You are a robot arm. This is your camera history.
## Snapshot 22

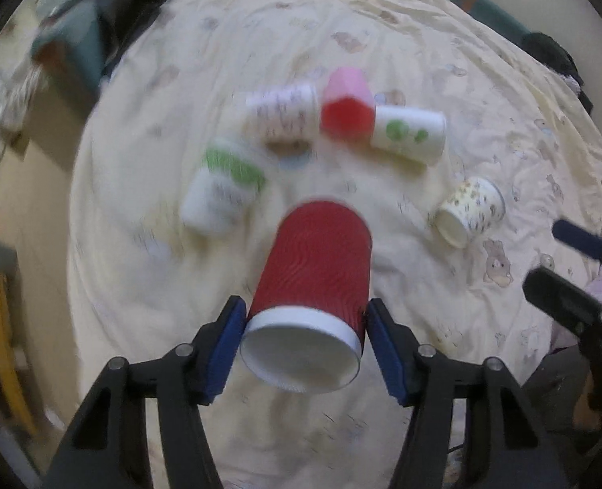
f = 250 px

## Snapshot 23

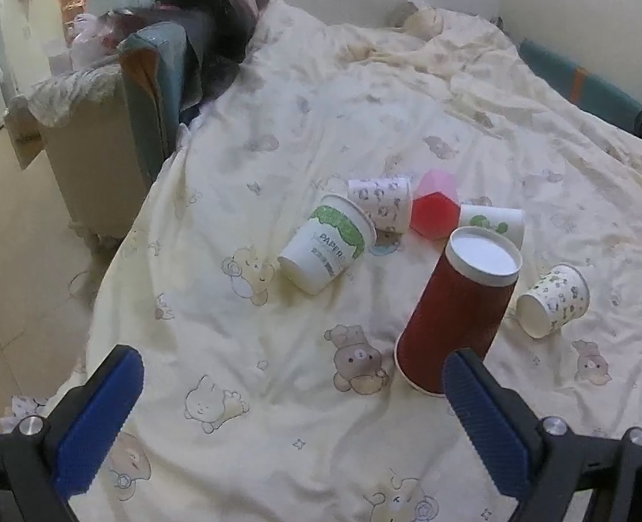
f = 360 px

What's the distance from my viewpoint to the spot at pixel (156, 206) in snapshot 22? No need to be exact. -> 8 inches
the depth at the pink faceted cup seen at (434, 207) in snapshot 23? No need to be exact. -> 16 inches
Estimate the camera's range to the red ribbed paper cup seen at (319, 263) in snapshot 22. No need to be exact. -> 4 inches
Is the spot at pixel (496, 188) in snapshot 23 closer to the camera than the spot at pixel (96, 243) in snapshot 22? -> No
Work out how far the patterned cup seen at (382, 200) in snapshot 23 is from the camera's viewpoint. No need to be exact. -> 15 inches
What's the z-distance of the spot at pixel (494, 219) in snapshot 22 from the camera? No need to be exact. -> 8 inches
